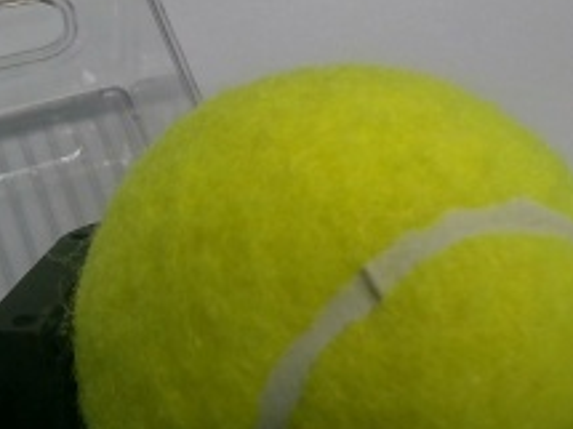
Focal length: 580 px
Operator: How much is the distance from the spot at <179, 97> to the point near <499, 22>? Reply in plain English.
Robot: 0.176 m or so.
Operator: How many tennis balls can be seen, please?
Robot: Just one
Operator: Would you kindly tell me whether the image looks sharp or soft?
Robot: Rather soft and slightly blurry
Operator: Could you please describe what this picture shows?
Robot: A fuzzy yellow-green tennis ball with a pale curved seam fills much of the view, with a clear ridged plastic item and a dark object at the left, against a plain greyish surface.
